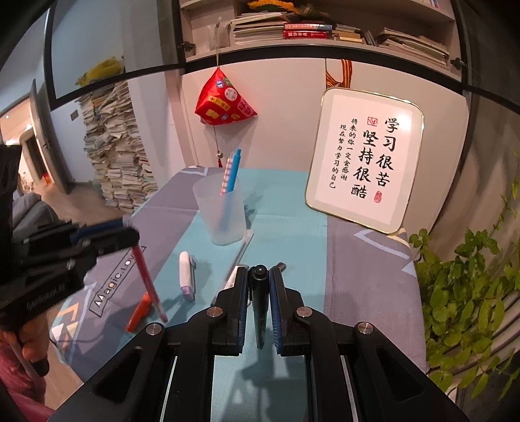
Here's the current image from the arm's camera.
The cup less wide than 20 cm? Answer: yes
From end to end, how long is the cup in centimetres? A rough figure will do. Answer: About 11 cm, I think.
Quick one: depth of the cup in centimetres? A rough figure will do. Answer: Approximately 29 cm.
